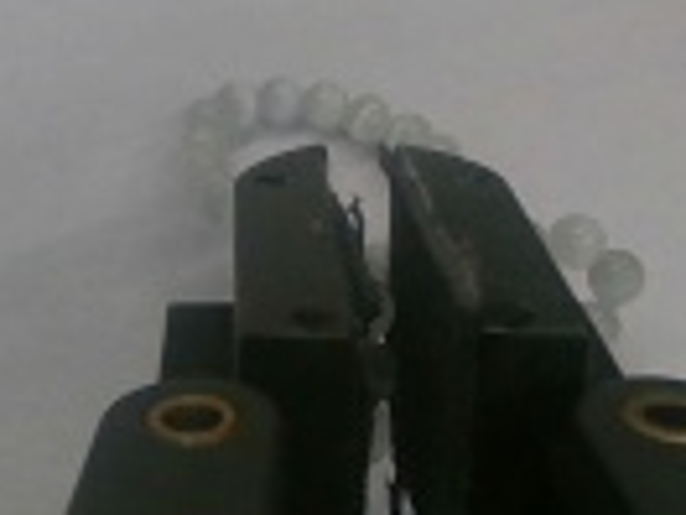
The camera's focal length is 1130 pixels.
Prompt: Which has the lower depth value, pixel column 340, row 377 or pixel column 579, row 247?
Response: pixel column 340, row 377

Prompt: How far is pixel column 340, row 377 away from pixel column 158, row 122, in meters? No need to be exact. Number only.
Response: 0.07

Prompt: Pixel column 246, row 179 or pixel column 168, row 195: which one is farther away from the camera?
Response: pixel column 168, row 195

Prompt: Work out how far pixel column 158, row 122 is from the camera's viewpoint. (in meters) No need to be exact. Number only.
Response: 0.14

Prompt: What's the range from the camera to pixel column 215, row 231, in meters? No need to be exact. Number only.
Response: 0.13

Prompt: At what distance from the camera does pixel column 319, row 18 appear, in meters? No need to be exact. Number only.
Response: 0.15

